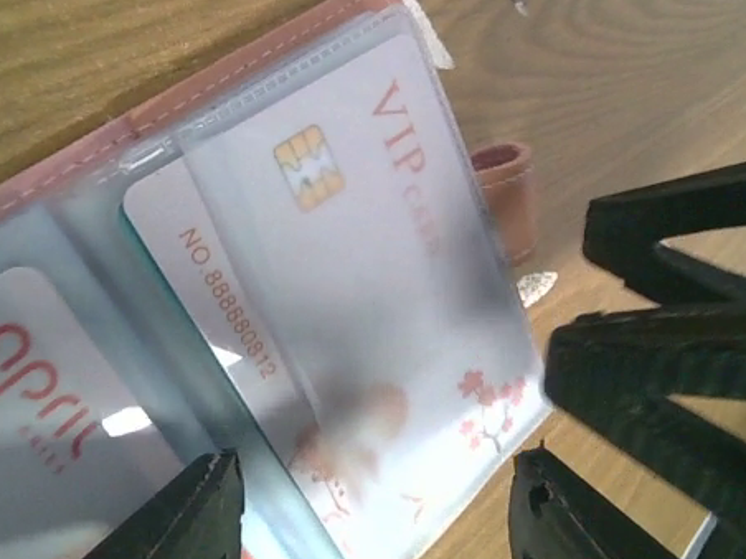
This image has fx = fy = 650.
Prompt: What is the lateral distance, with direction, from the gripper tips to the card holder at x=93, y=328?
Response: left 3.6cm

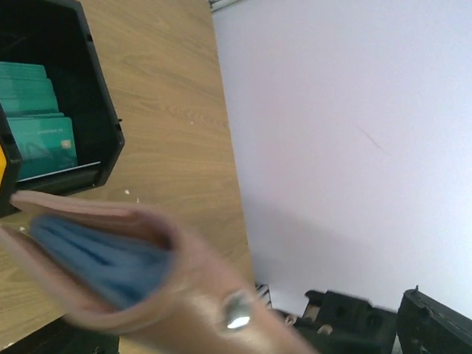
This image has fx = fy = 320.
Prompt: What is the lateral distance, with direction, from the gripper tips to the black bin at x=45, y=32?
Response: left 21.0cm

